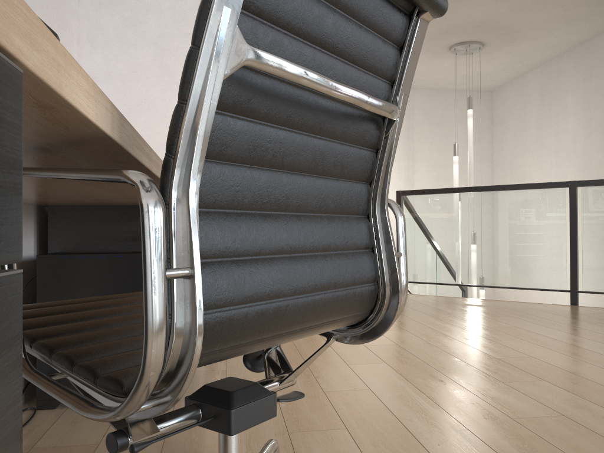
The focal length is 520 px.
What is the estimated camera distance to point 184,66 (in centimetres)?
55

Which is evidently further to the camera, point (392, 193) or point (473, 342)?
point (392, 193)

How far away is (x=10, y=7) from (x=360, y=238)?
0.66m

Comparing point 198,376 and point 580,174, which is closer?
point 198,376

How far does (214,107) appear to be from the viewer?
0.58 metres

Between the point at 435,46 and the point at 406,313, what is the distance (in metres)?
3.48

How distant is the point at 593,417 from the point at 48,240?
2.00 meters

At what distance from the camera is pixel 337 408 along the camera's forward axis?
1775 mm

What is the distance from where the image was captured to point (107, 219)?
203 centimetres

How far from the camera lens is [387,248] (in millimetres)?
927

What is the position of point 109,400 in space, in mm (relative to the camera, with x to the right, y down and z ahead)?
(-228, 206, 620)

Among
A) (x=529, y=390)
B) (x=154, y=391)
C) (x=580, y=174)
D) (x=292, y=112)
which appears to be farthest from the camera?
(x=580, y=174)

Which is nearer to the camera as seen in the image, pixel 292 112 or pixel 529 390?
pixel 292 112

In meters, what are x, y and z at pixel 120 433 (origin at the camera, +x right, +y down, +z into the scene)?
(-0.24, 0.28, 0.70)

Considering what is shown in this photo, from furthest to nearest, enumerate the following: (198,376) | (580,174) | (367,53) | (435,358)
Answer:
1. (580,174)
2. (435,358)
3. (198,376)
4. (367,53)

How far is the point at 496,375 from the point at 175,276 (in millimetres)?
1968

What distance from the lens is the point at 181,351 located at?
551mm

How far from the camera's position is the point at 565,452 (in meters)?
1.41

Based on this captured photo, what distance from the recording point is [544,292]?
657cm

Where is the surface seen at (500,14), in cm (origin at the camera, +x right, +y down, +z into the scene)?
(192, -205, 506)

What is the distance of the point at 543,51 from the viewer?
20.1 ft

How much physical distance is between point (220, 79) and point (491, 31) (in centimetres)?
567

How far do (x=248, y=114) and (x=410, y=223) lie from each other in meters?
4.56
